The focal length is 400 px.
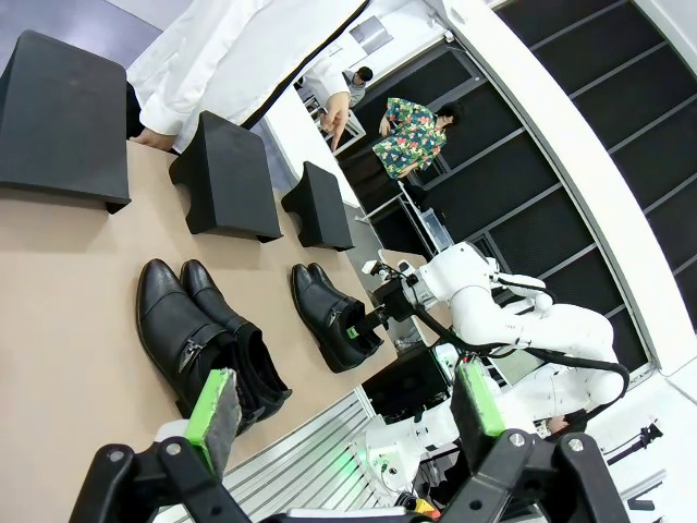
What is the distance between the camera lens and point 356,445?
3.252ft

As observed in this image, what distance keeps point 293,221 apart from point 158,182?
0.480 metres

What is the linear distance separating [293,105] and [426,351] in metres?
1.424

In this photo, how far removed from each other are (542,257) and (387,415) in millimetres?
2943

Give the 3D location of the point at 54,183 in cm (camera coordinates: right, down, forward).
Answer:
(-35.6, -10.2, 37.9)

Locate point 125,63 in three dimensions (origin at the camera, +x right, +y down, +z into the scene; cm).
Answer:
(-155.2, -142.4, 219.5)

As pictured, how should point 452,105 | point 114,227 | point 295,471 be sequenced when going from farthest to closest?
point 452,105 → point 295,471 → point 114,227

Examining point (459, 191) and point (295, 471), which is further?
point (459, 191)

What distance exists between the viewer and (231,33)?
2.194ft

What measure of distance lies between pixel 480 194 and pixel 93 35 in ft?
13.791

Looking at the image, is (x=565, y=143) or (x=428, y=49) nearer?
(x=565, y=143)

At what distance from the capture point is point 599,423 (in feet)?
10.477

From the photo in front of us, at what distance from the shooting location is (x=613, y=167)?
3.482 m

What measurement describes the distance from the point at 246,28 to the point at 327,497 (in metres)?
1.043

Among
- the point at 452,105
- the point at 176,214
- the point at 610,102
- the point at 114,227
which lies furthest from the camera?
the point at 610,102

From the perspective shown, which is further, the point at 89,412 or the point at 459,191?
the point at 459,191

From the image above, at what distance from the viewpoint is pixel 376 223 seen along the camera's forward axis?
17.068ft

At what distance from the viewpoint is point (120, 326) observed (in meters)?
0.454

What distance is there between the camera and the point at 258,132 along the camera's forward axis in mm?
1380

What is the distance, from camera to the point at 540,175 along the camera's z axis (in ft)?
13.502

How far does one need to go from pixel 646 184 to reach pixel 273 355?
4.345 metres

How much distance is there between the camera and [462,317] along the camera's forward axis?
735 mm

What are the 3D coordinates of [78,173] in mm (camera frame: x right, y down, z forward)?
(-346, -121, 416)
